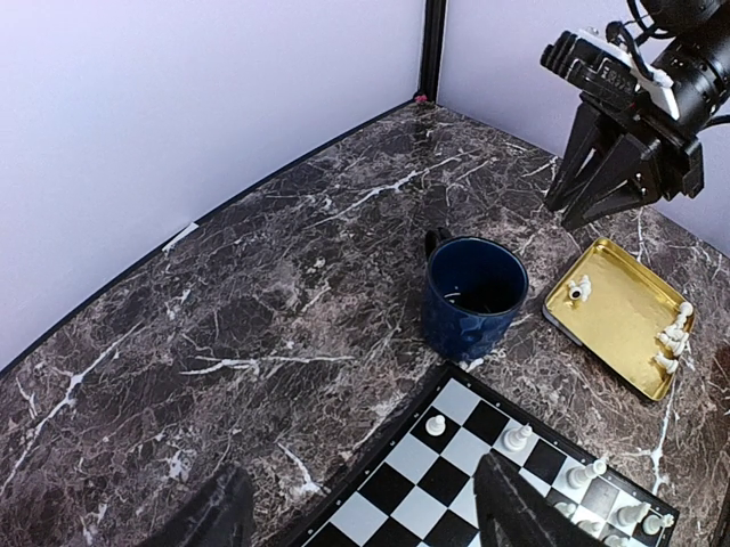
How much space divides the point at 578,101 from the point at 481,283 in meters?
0.462

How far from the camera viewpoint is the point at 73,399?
1.064 ft

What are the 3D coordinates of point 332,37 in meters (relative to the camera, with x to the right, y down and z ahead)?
(-0.035, -0.366, 0.526)

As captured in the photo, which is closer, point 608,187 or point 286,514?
point 608,187

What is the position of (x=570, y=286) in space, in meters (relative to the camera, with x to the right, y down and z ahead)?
(0.250, 0.013, 0.408)

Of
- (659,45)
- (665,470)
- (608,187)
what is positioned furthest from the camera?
(659,45)

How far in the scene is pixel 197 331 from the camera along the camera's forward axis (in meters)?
0.385

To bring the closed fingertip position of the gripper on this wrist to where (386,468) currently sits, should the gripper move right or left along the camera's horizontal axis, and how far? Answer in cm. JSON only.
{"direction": "right", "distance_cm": 2.2}

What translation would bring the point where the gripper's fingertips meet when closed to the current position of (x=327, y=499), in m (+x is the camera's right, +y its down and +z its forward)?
(-0.024, 0.118, 0.174)

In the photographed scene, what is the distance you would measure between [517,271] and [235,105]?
0.401 meters

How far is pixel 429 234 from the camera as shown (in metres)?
0.380

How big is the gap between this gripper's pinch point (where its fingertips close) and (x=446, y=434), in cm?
23.0

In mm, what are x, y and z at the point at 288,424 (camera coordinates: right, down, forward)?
(-59, 130, 322)

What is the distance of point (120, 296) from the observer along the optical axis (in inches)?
16.23

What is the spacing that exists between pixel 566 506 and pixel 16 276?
592mm

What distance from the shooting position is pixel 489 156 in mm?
593

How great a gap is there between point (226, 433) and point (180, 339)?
118 millimetres

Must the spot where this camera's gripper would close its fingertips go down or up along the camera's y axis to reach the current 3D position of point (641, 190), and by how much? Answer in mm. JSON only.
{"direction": "up", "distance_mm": 111}

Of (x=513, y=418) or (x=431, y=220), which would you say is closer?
(x=513, y=418)

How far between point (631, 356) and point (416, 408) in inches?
9.94

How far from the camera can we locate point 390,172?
1.827ft

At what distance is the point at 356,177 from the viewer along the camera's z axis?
1.804 feet

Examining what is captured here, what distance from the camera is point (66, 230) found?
1.203 feet

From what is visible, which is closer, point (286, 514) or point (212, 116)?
point (286, 514)

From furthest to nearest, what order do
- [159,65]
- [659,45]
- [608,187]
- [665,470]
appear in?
[659,45], [159,65], [665,470], [608,187]

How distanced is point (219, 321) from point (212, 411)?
0.100 meters

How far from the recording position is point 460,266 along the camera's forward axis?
36.7 centimetres
